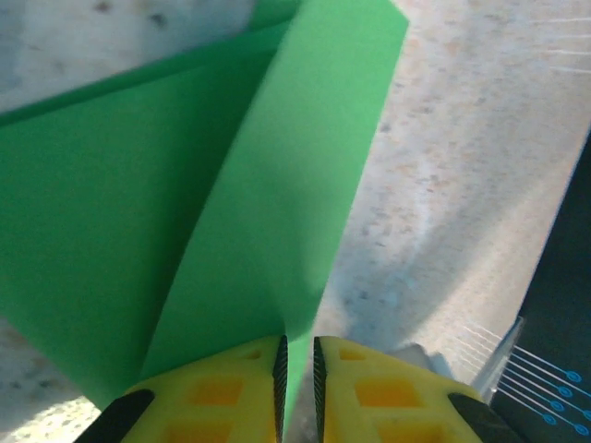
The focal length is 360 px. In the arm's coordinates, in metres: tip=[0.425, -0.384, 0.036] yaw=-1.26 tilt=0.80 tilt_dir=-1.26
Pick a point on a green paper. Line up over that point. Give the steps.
Green paper: pixel (251, 277)
Where the gripper would land: (270, 330)
Error right in the image ≈ -0.003 m
Error up in the image ≈ 0.019 m
Image right, in the arm's axes = (cos(yaw), sin(yaw)) = (cos(-1.26), sin(-1.26)) = (0.306, -0.952)
Image up, in the arm's axes = (-sin(yaw), cos(yaw)) = (0.952, 0.306)
Move = error right * image right + error up * image up = -0.003 * (0.306, -0.952) + 0.019 * (0.952, 0.306) = (0.017, 0.009) m
Goal = tip + move = (0.425, -0.384) + (0.017, 0.009) = (0.442, -0.375) m
Distance to move = sqrt(0.017^2 + 0.009^2) = 0.019 m
Lined up before moving (within 0.02 m)? 0.019 < 0.02, so yes
